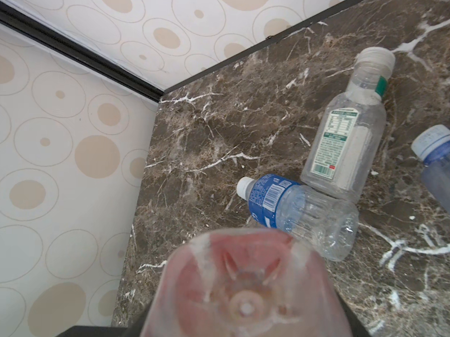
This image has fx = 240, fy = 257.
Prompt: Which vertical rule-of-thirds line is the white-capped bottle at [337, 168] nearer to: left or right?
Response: right

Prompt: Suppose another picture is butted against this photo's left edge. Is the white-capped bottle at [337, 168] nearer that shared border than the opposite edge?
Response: no

